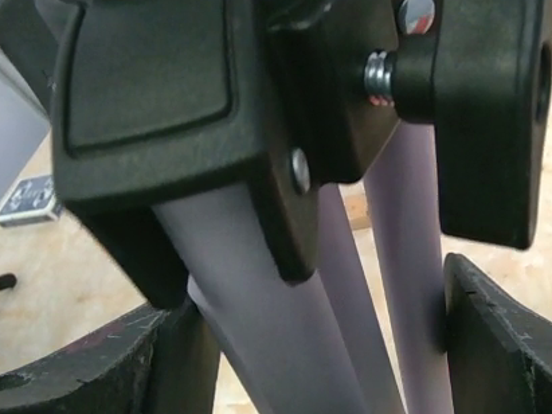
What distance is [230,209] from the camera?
0.241ft

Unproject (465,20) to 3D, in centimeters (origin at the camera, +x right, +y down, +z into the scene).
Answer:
(2.4, -2.3, 7.0)

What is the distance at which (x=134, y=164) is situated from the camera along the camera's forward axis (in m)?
0.067

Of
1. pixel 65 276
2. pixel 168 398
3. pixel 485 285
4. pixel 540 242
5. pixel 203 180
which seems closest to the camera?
pixel 203 180

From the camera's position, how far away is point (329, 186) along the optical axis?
3.41 inches

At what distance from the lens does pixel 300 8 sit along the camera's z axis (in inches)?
2.87

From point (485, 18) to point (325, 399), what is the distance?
65mm

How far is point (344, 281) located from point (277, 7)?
4.5 centimetres

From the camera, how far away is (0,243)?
2.333 feet

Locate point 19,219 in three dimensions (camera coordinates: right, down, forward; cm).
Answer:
(-28.9, 1.4, 70.4)

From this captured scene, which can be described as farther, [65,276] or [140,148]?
[65,276]

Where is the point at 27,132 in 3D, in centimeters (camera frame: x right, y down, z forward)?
(-35.5, -10.9, 88.5)

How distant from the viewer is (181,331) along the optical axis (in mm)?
102

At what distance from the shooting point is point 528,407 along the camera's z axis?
0.076 m

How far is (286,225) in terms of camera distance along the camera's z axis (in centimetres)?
7.0

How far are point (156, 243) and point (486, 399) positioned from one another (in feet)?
0.203

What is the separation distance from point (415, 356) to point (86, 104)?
86 millimetres

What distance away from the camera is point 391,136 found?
0.288 feet

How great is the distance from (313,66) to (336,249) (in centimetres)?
3.1

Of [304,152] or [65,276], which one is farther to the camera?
[65,276]

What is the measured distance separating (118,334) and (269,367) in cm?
2.5

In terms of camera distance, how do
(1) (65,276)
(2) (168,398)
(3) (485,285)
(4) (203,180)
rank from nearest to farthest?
(4) (203,180), (2) (168,398), (3) (485,285), (1) (65,276)
